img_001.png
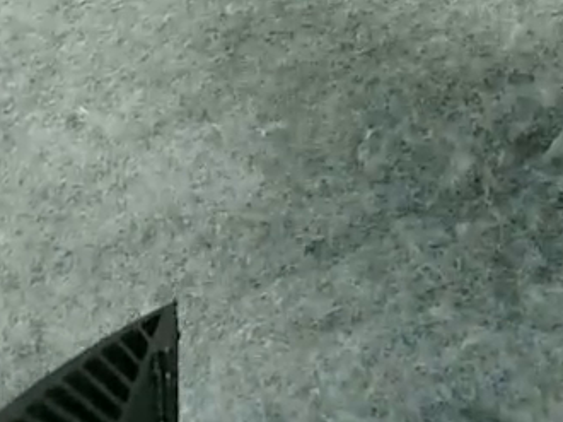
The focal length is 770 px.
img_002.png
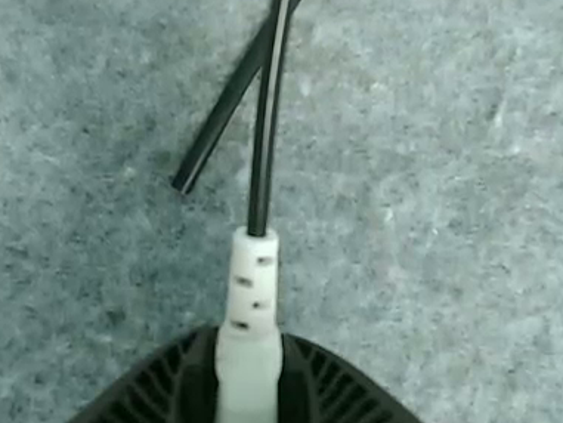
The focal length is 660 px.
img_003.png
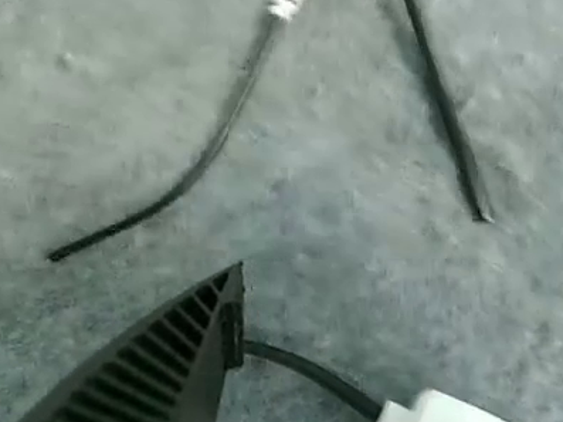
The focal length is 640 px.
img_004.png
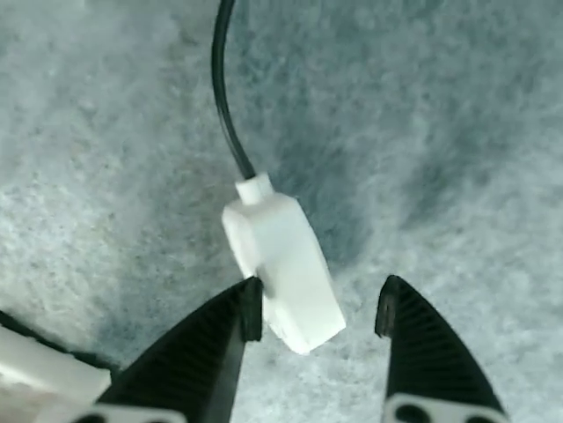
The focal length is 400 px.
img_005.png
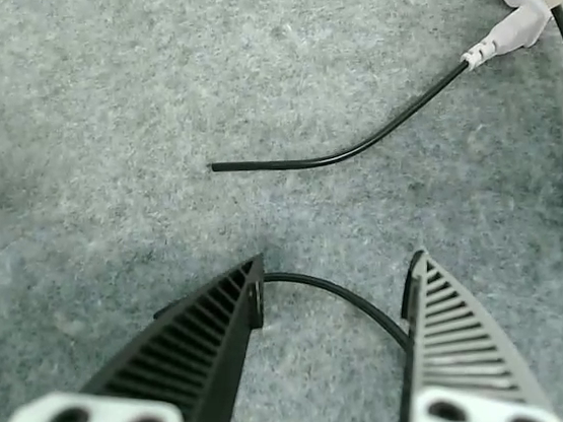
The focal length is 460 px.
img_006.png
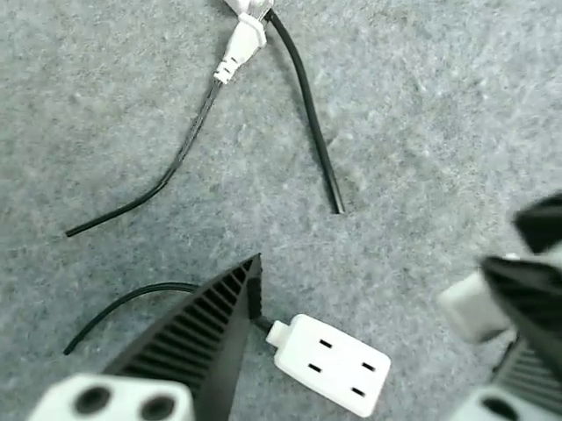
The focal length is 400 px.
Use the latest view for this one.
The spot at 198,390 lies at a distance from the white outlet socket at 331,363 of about 113 millimetres.
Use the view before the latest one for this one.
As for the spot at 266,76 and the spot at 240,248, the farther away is the spot at 266,76.
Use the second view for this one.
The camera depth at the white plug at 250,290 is 118 millimetres.
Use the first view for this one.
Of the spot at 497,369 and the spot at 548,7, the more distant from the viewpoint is the spot at 548,7.
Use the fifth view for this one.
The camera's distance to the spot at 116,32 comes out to 229 millimetres.
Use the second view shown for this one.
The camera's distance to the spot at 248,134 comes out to 178 millimetres.
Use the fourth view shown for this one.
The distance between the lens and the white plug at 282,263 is 114 millimetres.
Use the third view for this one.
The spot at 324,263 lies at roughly 215 millimetres from the camera.
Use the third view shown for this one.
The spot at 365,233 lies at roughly 215 millimetres from the camera.
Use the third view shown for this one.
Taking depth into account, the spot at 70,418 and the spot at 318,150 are 150 millimetres apart.
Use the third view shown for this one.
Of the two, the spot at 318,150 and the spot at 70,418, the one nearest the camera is the spot at 70,418.
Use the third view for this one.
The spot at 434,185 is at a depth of 215 millimetres.
